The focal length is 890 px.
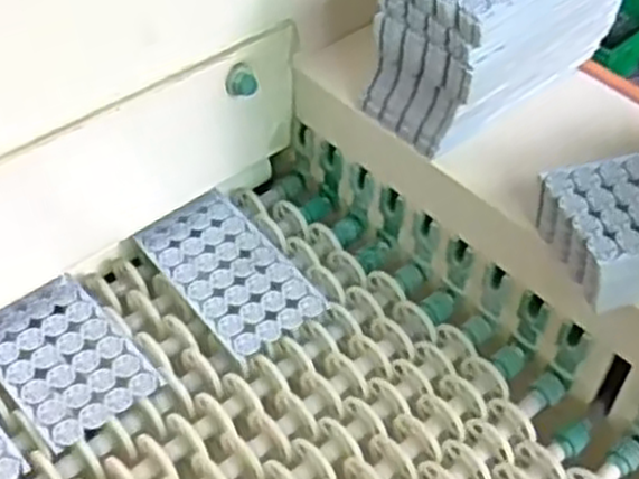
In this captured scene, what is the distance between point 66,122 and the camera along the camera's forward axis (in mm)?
608

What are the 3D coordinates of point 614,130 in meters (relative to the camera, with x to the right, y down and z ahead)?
(0.238, -0.088, 0.705)

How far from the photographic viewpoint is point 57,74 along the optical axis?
59.7 cm

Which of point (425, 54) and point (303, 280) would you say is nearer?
point (425, 54)

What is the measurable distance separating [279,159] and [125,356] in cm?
24.8

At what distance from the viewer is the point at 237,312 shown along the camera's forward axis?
0.657 metres

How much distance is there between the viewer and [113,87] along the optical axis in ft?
2.001

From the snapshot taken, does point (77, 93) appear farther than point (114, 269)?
No

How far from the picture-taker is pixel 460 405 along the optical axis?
2.069 feet

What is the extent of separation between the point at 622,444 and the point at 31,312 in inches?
16.86

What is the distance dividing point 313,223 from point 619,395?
10.88 inches

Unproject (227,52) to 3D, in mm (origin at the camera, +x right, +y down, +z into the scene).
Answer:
(-66, -136, 653)

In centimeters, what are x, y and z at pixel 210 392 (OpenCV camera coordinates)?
(-7.7, 10.8, 63.6)

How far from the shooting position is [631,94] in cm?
70.6

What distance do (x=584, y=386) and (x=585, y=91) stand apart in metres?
0.245

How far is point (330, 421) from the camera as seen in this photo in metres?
0.607

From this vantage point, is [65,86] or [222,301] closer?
[65,86]

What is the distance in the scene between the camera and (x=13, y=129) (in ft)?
1.968

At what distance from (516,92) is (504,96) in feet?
0.073

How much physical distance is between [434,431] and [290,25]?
0.323 metres

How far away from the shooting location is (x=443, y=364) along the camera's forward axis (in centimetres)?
64.8
